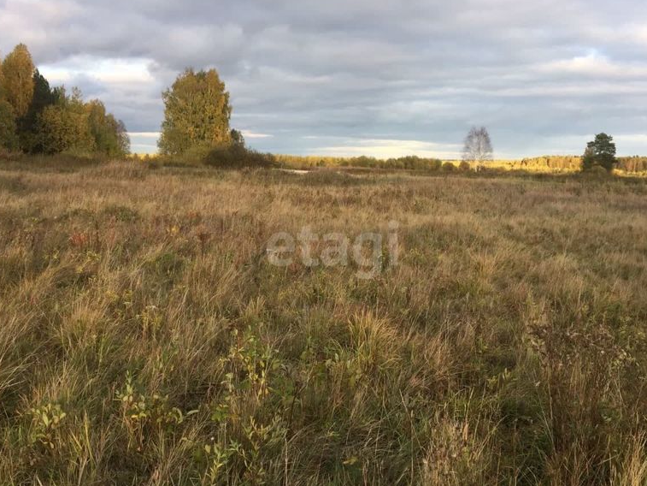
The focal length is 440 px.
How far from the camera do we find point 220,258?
534 cm

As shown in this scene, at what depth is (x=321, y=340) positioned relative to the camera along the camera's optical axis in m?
3.41

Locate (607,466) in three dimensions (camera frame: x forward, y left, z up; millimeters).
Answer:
(2067, -1355, -1067)

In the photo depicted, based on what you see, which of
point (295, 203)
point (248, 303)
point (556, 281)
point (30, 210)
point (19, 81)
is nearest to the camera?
point (248, 303)

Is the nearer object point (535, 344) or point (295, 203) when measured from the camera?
point (535, 344)

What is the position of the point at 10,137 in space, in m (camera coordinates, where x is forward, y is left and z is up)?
(31.86, 22.05, 7.44)

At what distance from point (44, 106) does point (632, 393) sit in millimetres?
46788

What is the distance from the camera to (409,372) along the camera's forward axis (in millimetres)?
2903

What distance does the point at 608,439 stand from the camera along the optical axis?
211 centimetres

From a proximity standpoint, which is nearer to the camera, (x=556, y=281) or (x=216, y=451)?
(x=216, y=451)

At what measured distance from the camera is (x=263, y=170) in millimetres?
25463

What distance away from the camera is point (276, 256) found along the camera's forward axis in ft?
19.5

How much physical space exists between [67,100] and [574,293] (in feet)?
160

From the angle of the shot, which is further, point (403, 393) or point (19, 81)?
point (19, 81)

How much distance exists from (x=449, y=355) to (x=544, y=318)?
137cm

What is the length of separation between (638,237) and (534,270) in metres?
4.69

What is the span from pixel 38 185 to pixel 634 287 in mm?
13556

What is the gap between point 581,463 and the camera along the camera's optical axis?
2001 millimetres

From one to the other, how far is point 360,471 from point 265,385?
0.68 m

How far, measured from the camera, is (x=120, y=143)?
70.3 m

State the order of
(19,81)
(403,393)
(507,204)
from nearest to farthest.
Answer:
1. (403,393)
2. (507,204)
3. (19,81)

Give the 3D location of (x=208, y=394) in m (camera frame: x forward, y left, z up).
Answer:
(2.55, 0.66, -0.87)

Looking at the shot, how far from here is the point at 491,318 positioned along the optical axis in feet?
13.4
